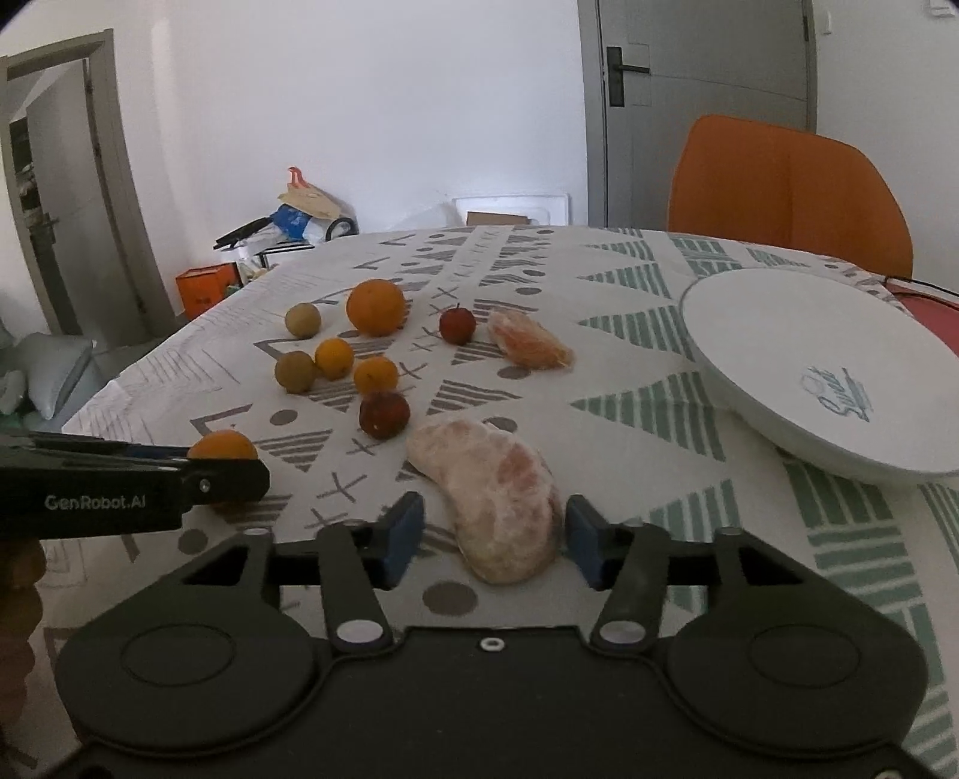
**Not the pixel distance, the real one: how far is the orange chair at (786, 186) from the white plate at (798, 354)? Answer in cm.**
57.4 cm

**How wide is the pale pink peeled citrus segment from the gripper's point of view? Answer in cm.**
3.8 cm

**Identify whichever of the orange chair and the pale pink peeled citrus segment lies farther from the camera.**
the orange chair

